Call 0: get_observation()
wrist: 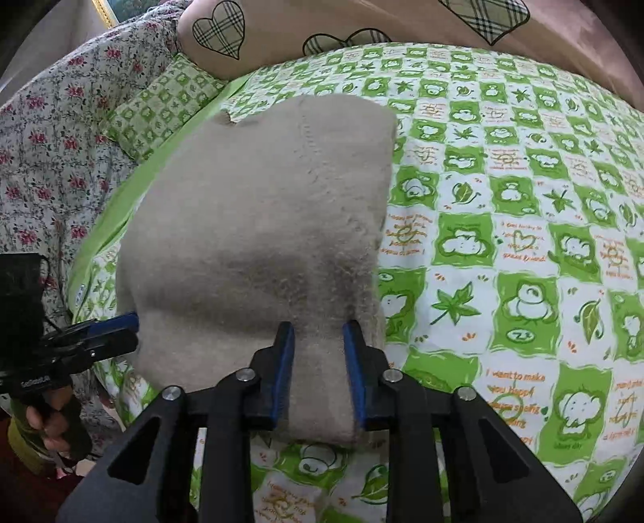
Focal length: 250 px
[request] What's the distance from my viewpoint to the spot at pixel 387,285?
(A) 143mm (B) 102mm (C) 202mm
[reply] (A)
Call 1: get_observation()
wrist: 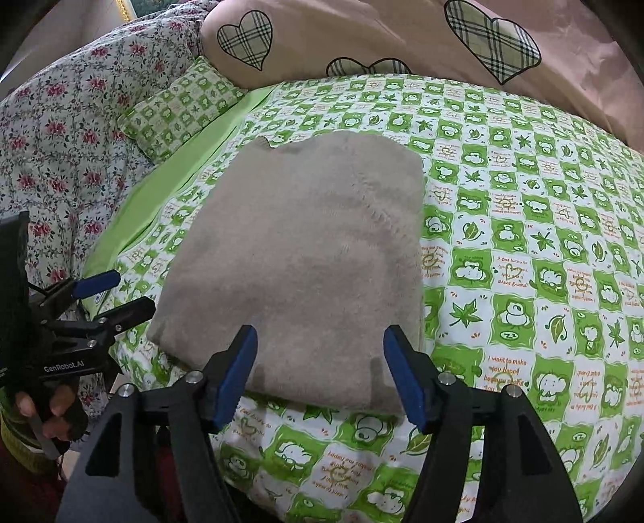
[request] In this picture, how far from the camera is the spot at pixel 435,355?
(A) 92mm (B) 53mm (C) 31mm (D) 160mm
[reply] (D)
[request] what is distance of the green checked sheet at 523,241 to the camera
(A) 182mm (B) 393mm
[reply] (A)
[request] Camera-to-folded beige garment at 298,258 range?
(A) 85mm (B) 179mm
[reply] (B)
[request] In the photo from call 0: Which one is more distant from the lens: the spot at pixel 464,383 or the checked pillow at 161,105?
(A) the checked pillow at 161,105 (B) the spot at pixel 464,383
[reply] (A)
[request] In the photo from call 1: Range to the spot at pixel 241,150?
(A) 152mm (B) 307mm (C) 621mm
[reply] (B)
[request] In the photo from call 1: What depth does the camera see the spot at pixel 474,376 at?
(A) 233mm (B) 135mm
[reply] (B)
